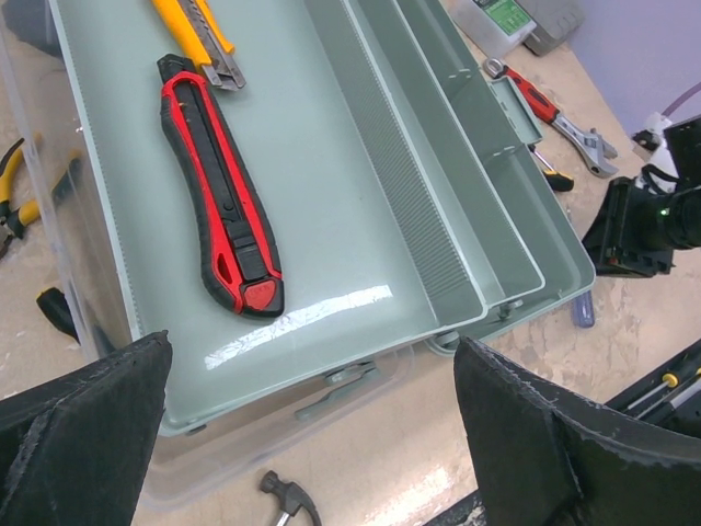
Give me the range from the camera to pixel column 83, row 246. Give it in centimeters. That's 41.0cm.
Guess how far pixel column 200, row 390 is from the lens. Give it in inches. 8.7in.
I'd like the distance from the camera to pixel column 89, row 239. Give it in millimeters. Around 414mm.
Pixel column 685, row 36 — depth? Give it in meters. Maybe 0.682m.
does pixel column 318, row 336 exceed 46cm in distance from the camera No
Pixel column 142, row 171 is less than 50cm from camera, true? Yes
